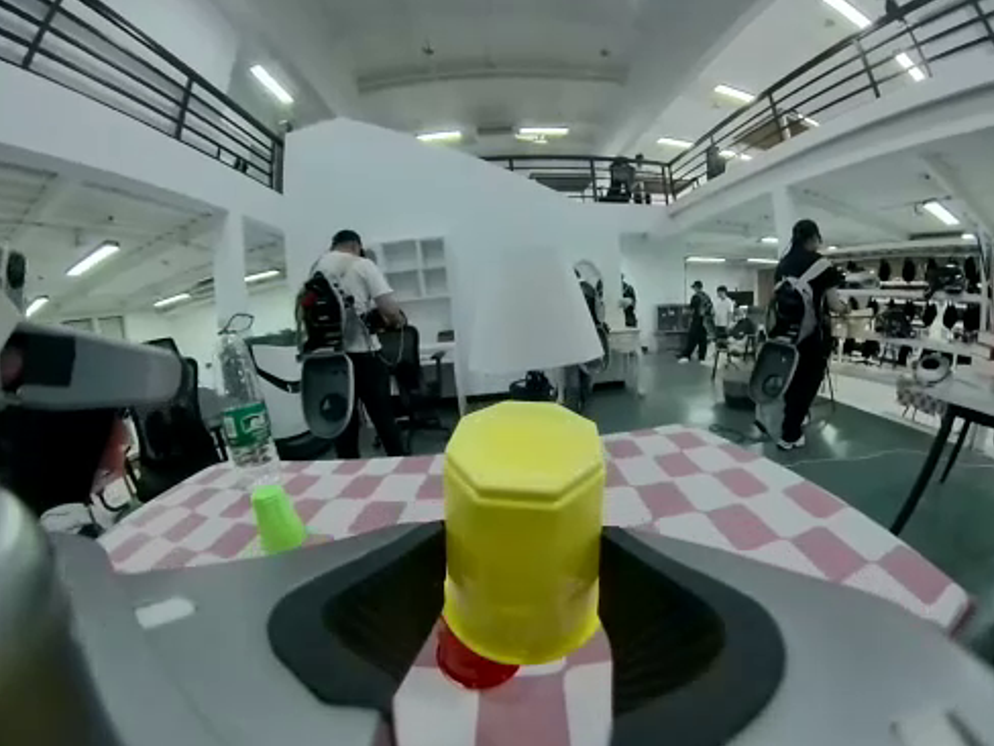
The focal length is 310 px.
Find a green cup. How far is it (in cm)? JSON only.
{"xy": [273, 508], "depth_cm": 30.5}
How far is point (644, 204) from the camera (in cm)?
436.1
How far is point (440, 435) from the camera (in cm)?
247.7
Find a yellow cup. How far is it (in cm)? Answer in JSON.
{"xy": [522, 465], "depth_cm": 7.6}
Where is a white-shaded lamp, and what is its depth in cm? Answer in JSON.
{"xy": [532, 321], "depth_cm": 38.9}
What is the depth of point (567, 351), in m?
0.39
